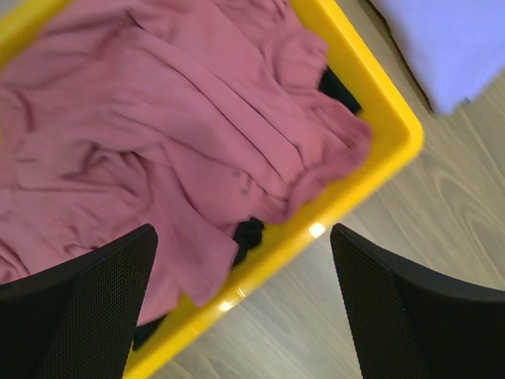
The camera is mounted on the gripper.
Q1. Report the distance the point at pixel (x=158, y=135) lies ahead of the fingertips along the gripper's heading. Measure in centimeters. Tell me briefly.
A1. About 7 cm along the axis.

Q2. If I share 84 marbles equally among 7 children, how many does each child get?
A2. Each child gets 12 marbles, because 84 divided by 7 is 12.

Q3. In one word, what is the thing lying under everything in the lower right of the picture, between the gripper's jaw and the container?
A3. Floor

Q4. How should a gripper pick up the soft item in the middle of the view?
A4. Pinch a raised fold gently and lift slowly, so that it doesn't snag on the rim or drag anything else along.

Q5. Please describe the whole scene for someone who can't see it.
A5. A yellow container with rounded corners holds crumpled pink fabric, with some dark material showing at its edges. It rests on a greyish-brown surface with a wood-like grain, and part of a pale blue-violet object is visible at the upper right. Two dark gripper jaws reach in from the bottom corners.

